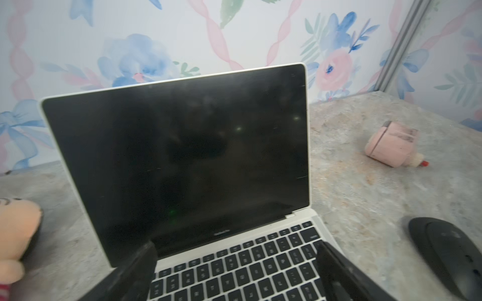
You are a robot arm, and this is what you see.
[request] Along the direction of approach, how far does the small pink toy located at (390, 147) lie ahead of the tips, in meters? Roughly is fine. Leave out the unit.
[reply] 0.23
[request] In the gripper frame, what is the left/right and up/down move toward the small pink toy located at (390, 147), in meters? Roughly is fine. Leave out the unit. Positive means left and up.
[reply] (-0.30, -0.05)
